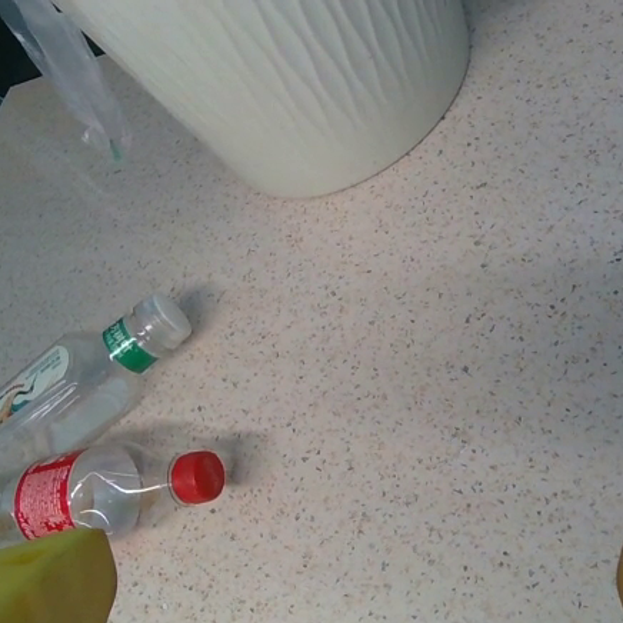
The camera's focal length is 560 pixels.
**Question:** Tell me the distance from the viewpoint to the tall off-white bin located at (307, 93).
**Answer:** 0.327 m

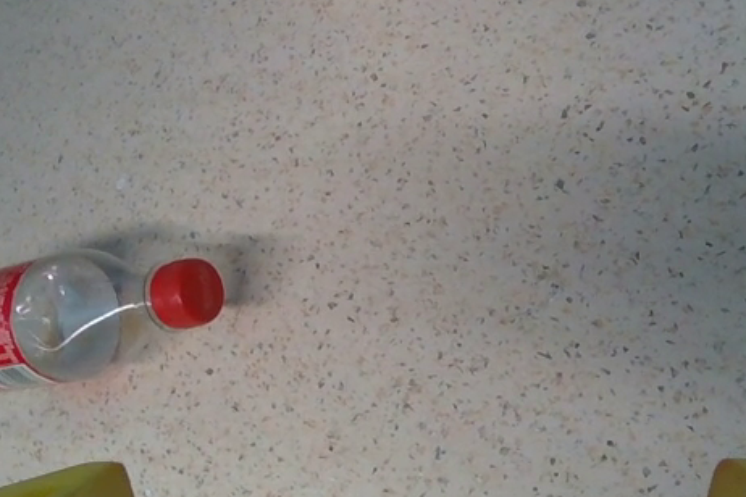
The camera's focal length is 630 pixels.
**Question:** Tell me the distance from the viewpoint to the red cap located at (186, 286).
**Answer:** 0.264 m

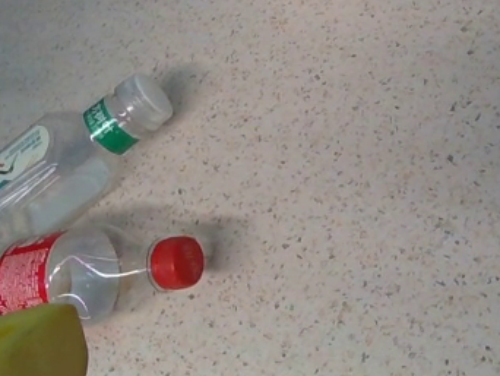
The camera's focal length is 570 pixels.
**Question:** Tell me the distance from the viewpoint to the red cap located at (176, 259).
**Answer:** 0.322 m

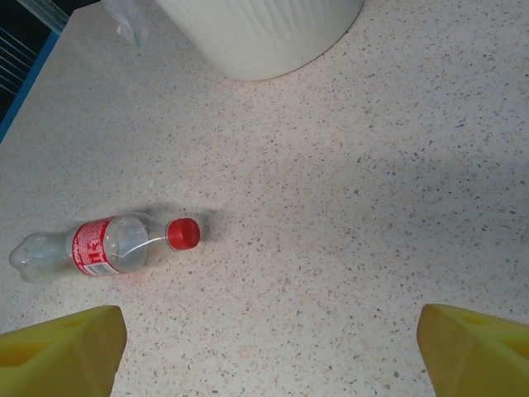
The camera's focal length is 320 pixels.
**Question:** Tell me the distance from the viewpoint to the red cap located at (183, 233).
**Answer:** 0.295 m

